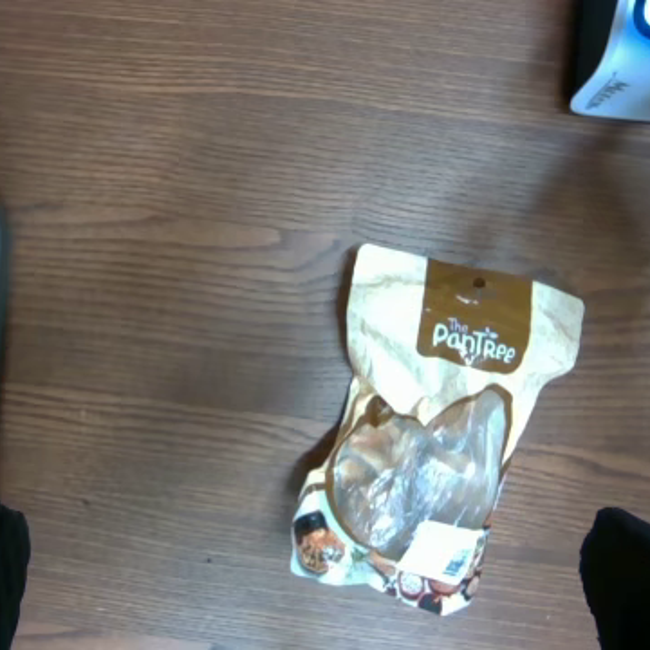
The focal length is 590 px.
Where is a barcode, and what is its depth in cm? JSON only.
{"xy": [461, 558], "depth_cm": 37.3}
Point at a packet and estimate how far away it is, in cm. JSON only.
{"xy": [461, 333], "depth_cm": 35.3}
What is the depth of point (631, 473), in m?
0.40
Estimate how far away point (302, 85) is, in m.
0.39
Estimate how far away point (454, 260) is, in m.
0.40
